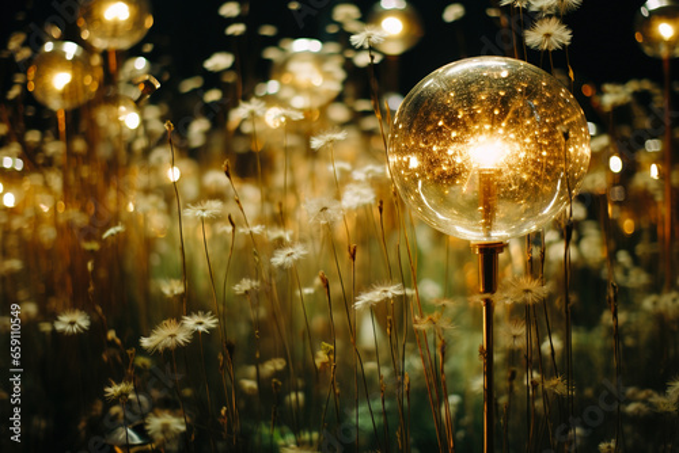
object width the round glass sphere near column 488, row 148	14.6 cm
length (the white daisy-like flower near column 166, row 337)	4.1 cm
